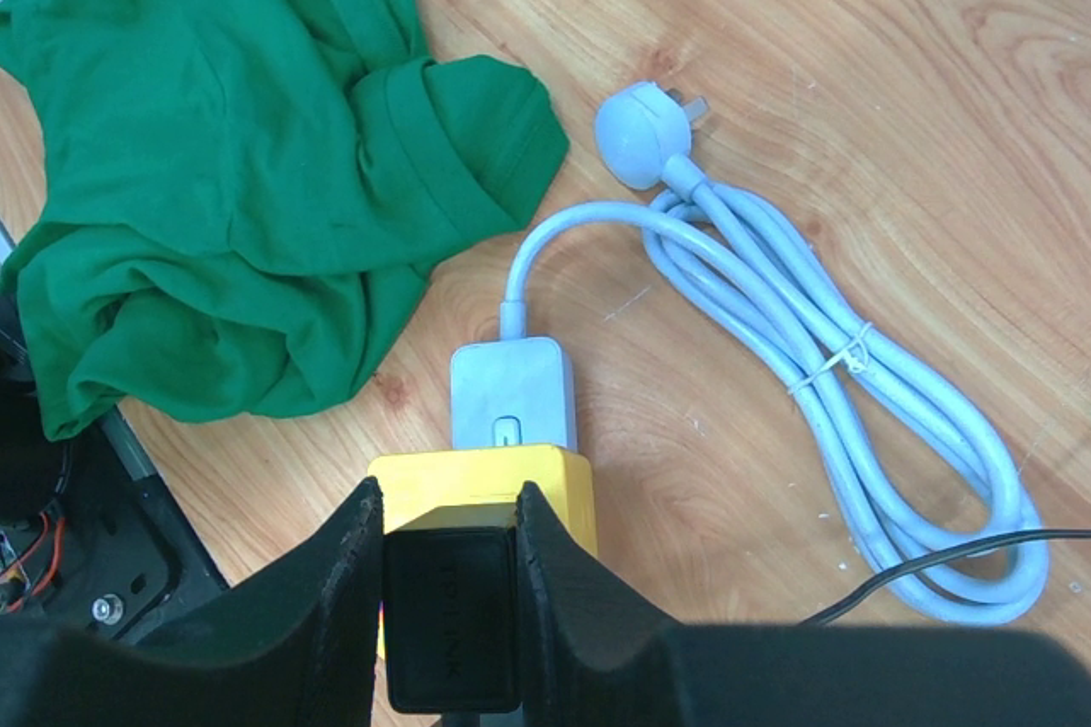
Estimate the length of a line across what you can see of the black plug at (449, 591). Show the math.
Physical size ≈ 3.1 cm
Opposite edges: (448, 527), (453, 711)
Apparent size = sqrt((453 - 448)^2 + (711 - 527)^2) = 184 px
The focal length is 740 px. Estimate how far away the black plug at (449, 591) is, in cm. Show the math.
Depth = focal length * physical size / apparent size = 740 * 3.1 / 184 = 12.5 cm
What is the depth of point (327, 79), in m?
0.303
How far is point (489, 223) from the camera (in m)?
0.292
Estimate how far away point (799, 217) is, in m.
0.272
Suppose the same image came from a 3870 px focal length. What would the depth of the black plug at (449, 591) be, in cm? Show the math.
Depth = focal length * physical size / apparent size = 3870 * 3.1 / 184 = 65.2 cm
